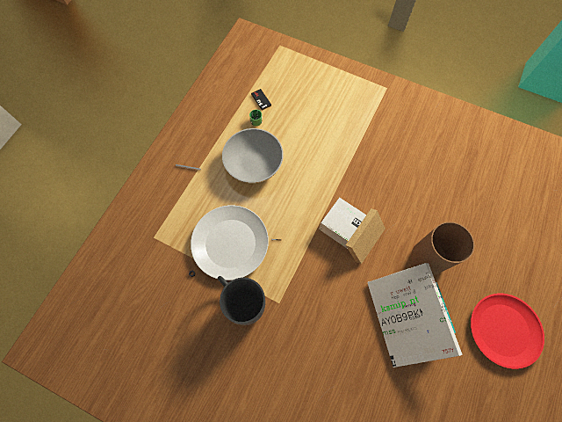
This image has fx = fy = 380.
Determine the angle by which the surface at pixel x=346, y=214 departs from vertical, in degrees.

Approx. 90 deg.

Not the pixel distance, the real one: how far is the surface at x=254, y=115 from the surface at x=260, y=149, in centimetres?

Approx. 10cm.

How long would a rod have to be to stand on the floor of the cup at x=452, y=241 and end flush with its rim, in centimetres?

Approx. 13cm.

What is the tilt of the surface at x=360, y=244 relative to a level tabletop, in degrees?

Approx. 56 deg.

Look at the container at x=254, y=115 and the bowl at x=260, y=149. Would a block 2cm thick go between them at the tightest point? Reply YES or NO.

YES.

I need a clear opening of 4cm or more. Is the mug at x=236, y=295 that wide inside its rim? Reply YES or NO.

YES.

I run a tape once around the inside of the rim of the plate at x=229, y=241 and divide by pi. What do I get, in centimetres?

Approx. 17cm.

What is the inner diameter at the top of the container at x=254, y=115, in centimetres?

Approx. 3cm.

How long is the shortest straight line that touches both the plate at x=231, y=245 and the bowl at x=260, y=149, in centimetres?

Approx. 6cm.

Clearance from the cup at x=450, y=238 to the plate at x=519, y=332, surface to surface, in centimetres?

Approx. 9cm.

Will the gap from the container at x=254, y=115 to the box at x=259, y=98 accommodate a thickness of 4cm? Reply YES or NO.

NO.

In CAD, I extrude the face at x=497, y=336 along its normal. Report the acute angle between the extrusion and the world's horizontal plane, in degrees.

Approx. 90 deg.

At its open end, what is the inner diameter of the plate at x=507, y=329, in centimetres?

Approx. 15cm.

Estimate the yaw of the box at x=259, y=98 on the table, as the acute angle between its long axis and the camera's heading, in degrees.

Approx. 30 deg.

